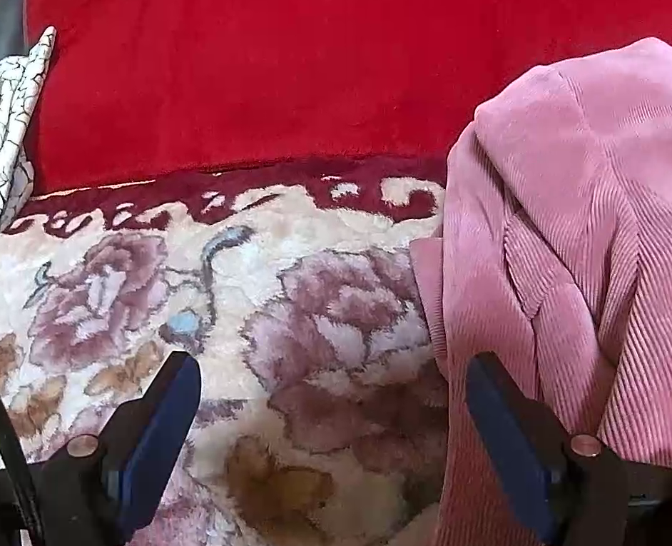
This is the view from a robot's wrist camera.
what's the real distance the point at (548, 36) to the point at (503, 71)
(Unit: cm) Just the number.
5.7

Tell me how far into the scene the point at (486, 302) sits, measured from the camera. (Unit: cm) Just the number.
17.4

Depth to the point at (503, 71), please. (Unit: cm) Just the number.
33.2

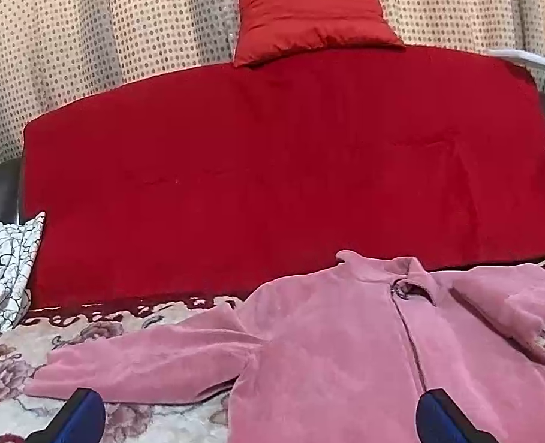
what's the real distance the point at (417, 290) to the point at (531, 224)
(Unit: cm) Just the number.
38.5

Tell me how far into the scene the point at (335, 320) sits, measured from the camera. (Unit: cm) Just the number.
48.6

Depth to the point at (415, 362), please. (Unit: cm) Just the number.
39.8

